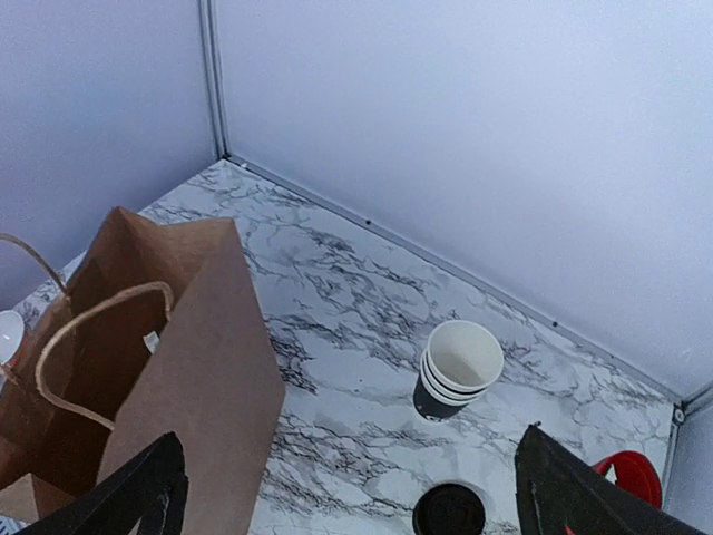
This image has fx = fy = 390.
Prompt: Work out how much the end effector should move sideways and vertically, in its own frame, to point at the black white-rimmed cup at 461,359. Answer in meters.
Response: 0.135 metres right, 0.202 metres down.

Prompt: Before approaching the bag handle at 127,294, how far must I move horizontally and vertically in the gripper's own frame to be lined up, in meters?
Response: 0.185 metres left, 0.061 metres down.

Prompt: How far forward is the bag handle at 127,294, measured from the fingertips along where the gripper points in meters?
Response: 0.187 metres.

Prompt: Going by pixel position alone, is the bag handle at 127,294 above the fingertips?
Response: Yes.

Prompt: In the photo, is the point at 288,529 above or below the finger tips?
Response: Below.

